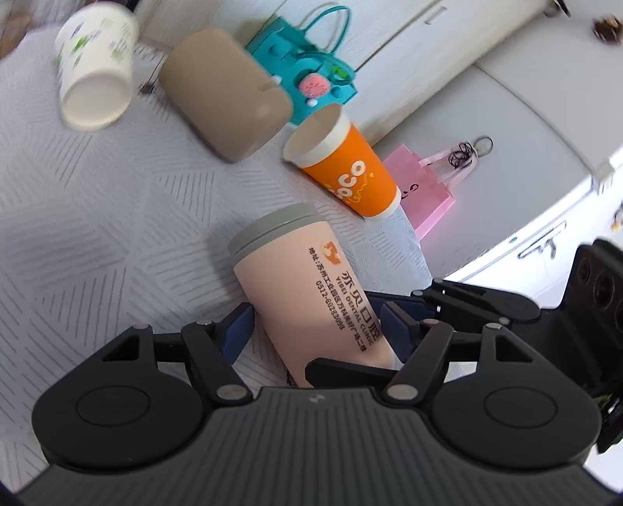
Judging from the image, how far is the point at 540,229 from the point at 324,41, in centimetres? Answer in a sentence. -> From the point at 540,229 to the point at 324,41 it is 87.0 centimetres.
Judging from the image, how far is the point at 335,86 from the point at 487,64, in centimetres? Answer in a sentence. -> From the point at 335,86 to the point at 487,64 it is 73.0 centimetres.
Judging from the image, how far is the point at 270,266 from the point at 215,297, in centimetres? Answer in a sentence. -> From the point at 270,266 to the point at 215,297 it is 4.3 centimetres.
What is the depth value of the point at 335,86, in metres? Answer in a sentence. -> The distance between the lens and the point at 335,86 is 0.670 metres.
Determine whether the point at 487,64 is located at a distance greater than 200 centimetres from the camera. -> No
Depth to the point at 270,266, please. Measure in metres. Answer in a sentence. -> The point at 270,266 has a depth from the camera of 0.137 metres.
